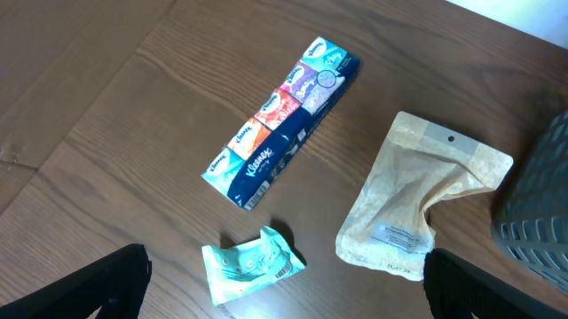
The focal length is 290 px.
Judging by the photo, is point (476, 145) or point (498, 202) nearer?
point (476, 145)

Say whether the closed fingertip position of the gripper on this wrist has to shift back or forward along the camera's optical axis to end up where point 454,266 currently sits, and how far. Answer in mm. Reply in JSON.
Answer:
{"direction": "back", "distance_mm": 17}

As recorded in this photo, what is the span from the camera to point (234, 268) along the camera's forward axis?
0.377 meters

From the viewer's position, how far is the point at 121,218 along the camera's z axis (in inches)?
17.34

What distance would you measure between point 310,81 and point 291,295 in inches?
11.62

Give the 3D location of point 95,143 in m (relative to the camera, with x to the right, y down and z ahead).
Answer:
(-0.318, -0.029, 0.477)

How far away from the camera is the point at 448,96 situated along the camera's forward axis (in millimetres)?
439

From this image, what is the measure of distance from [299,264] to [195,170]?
21.0cm

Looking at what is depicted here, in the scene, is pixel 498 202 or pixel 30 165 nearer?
pixel 498 202

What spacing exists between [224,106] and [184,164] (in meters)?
0.112

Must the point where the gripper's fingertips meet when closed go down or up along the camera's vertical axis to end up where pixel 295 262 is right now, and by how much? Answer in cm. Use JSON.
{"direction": "down", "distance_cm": 10.5}

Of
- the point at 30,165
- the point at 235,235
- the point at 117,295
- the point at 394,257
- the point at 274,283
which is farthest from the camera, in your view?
the point at 30,165

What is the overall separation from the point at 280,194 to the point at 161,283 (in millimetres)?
212

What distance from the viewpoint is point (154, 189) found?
17.59 inches

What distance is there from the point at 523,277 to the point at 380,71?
34.5 cm

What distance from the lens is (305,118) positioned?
393 millimetres

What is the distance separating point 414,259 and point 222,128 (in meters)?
0.329

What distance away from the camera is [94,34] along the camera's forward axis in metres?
0.444

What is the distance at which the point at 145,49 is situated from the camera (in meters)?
0.515

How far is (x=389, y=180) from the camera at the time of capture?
40.0 centimetres

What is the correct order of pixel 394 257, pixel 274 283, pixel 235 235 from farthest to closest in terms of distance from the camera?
pixel 235 235 > pixel 274 283 > pixel 394 257

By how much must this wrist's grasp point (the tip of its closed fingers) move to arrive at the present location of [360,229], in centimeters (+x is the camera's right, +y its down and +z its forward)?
(10.0, 5.9, 28.5)

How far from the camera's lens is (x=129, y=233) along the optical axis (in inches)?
17.07

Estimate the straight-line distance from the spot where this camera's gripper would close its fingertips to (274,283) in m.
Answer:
0.312

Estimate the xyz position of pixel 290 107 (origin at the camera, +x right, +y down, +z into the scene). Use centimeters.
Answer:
(0.6, -7.1, 39.2)

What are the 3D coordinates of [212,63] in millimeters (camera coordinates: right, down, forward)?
(-126, -167, 494)

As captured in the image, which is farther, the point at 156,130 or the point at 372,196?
the point at 156,130
